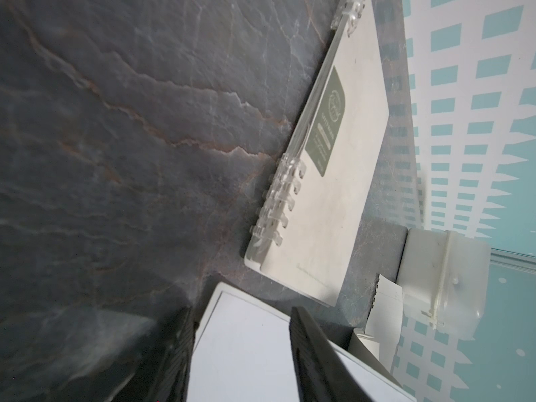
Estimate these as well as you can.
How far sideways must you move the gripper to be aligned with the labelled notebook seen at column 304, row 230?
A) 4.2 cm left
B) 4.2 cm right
B
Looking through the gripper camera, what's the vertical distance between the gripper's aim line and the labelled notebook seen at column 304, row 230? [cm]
0.7 cm up
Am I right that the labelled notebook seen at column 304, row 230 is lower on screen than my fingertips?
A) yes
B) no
B
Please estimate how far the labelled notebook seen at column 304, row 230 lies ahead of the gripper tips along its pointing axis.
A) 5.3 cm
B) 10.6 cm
A
